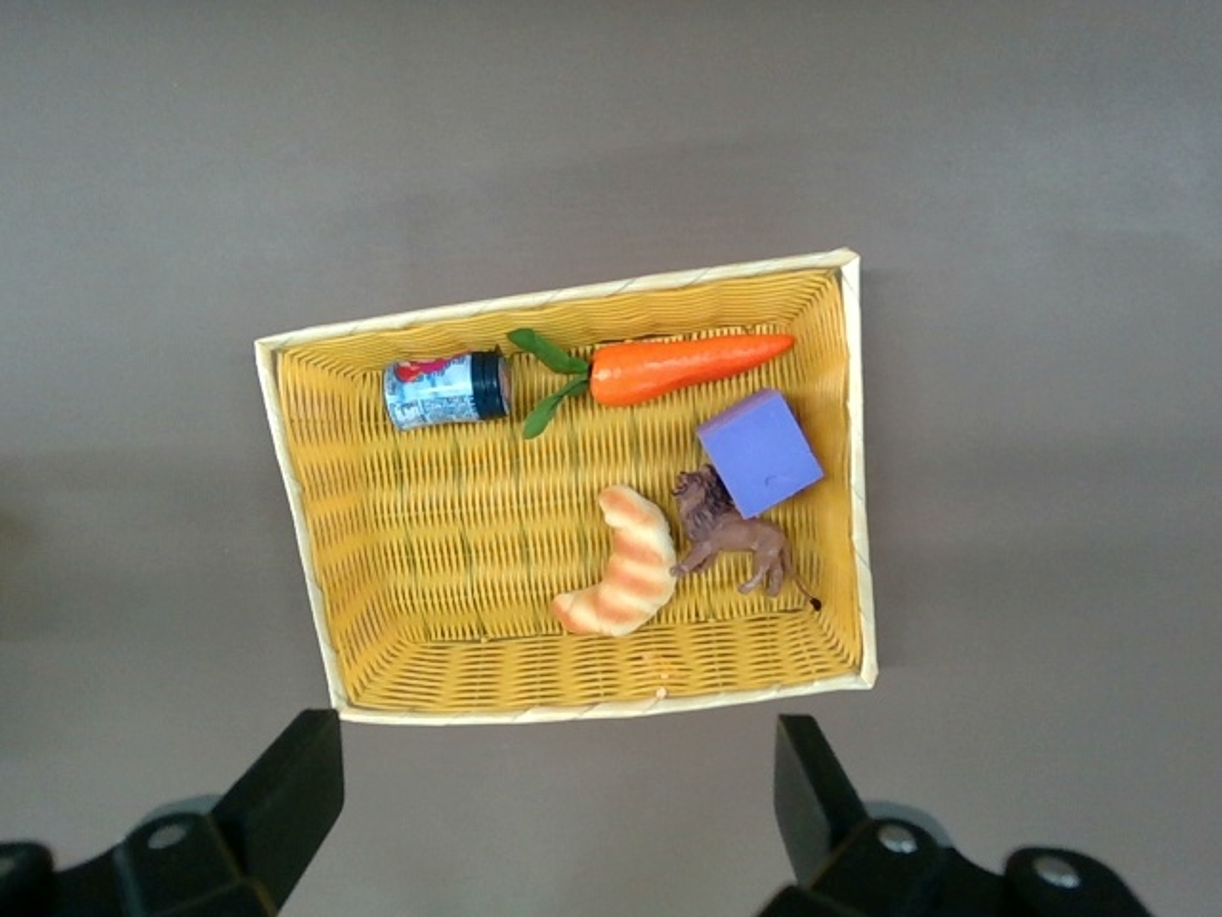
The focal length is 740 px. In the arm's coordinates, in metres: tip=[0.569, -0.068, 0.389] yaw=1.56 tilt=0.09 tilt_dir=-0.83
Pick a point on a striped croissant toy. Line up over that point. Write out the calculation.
Striped croissant toy: pixel (638, 583)
Spot straight below the gripper: (628, 450)
Offset right in the image ≈ 0.008 m
Offset up in the image ≈ -0.090 m
Image right, in the arm's axes = (cos(yaw), sin(yaw)) = (cos(1.56), sin(1.56)) = (0.011, 1.000)
Image up, in the arm's axes = (-sin(yaw), cos(yaw)) = (-1.000, 0.011)
Move = offset right * image right + offset up * image up = 0.008 * (0.011, 1.000) + (-0.090) * (-1.000, 0.011) = (0.090, 0.007) m
Target = tip + move = (0.569, -0.068) + (0.090, 0.007) = (0.659, -0.061) m
Length of the move = sqrt(0.090^2 + 0.007^2) = 0.090 m
Already lined up (within 0.02 m)? 0.090 >= 0.02, so no
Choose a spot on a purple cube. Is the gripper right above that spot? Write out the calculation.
Purple cube: pixel (757, 447)
Spot straight below the gripper: (628, 450)
Offset right in the image ≈ 0.086 m
Offset up in the image ≈ 0.010 m
Image right, in the arm's axes = (cos(yaw), sin(yaw)) = (cos(1.56), sin(1.56)) = (0.011, 1.000)
Image up, in the arm's axes = (-sin(yaw), cos(yaw)) = (-1.000, 0.011)
Move = offset right * image right + offset up * image up = 0.086 * (0.011, 1.000) + 0.010 * (-1.000, 0.011) = (-0.009, 0.086) m
Target = tip + move = (0.569, -0.068) + (-0.009, 0.086) = (0.560, 0.018) m
Length of the move = sqrt((-0.009)^2 + 0.086^2) = 0.086 m
Lined up (within 0.02 m)? 0.086 >= 0.02, so no
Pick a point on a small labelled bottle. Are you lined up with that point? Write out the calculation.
Small labelled bottle: pixel (461, 390)
Spot straight below the gripper: (628, 450)
Offset right in the image ≈ -0.110 m
Offset up in the image ≈ 0.049 m
Image right, in the arm's axes = (cos(yaw), sin(yaw)) = (cos(1.56), sin(1.56)) = (0.011, 1.000)
Image up, in the arm's axes = (-sin(yaw), cos(yaw)) = (-1.000, 0.011)
Move = offset right * image right + offset up * image up = -0.110 * (0.011, 1.000) + 0.049 * (-1.000, 0.011) = (-0.050, -0.109) m
Target = tip + move = (0.569, -0.068) + (-0.050, -0.109) = (0.519, -0.177) m
Length of the move = sqrt((-0.050)^2 + (-0.109)^2) = 0.120 m
Lined up (within 0.02 m)? 0.120 >= 0.02, so no
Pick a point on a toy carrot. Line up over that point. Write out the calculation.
Toy carrot: pixel (634, 371)
Spot straight below the gripper: (628, 450)
Offset right in the image ≈ 0.006 m
Offset up in the image ≈ 0.060 m
Image right, in the arm's axes = (cos(yaw), sin(yaw)) = (cos(1.56), sin(1.56)) = (0.011, 1.000)
Image up, in the arm's axes = (-sin(yaw), cos(yaw)) = (-1.000, 0.011)
Move = offset right * image right + offset up * image up = 0.006 * (0.011, 1.000) + 0.060 * (-1.000, 0.011) = (-0.060, 0.007) m
Target = tip + move = (0.569, -0.068) + (-0.060, 0.007) = (0.509, -0.061) m
Length of the move = sqrt((-0.060)^2 + 0.007^2) = 0.060 m
Already lined up (within 0.02 m)? 0.060 >= 0.02, so no
